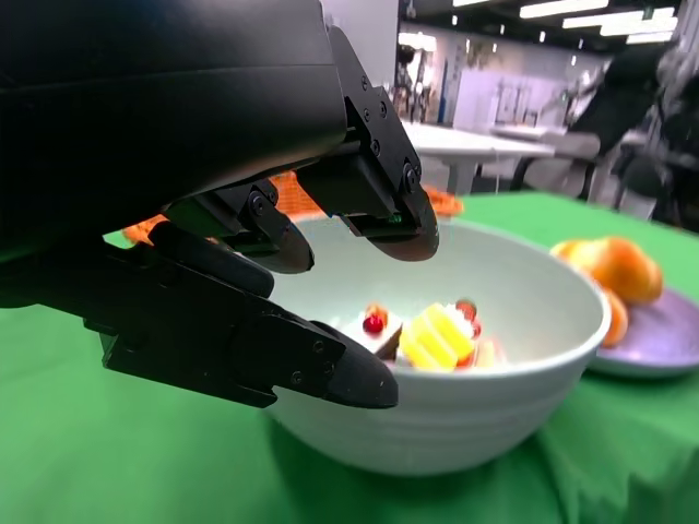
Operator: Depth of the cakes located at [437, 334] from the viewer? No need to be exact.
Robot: 0.24 m
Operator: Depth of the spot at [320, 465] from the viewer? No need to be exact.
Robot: 0.22 m
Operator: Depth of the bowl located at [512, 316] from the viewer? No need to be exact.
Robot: 0.29 m
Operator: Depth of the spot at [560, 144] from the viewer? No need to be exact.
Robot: 1.80 m
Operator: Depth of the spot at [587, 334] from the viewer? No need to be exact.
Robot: 0.22 m
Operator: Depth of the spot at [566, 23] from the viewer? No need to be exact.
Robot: 4.67 m
